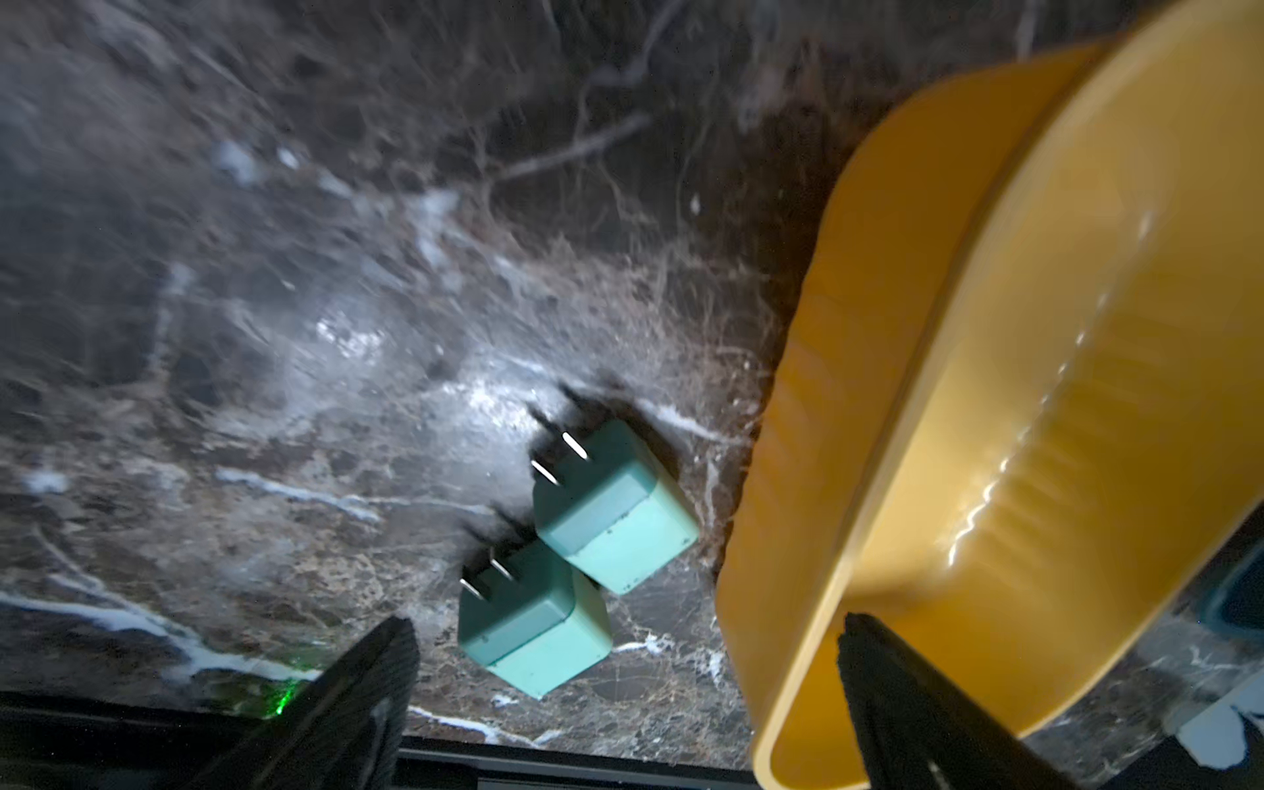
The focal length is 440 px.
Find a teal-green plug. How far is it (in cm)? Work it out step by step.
Position in the image: (616, 519)
Endpoints: (566, 457), (655, 571)
Size in the image = √((655 − 566)² + (571 − 457)²) = 145 px
Real size ≈ 4.9 cm
Depth = focal length × real size / size in the image = 440 × 4.9 / 145 = 14.9 cm
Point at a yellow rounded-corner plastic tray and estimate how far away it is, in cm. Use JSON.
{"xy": [1007, 465], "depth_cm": 21.1}
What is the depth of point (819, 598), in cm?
12.2
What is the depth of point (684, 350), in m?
0.151
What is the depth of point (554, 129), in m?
0.115
